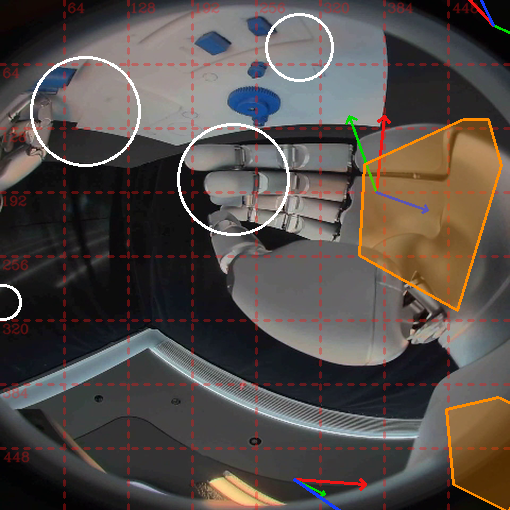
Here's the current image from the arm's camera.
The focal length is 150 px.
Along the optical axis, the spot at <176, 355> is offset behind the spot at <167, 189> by 301 millimeters.
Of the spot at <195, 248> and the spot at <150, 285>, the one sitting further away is the spot at <150, 285>.
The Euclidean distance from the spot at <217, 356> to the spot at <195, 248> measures 946 millimeters.
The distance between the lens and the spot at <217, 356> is 1044 millimeters.
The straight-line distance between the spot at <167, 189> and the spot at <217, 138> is 674 millimeters.
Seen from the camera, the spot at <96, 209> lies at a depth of 834 millimeters.
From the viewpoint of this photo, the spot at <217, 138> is 296 millimeters away.
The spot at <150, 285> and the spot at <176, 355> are 735 millimeters apart.
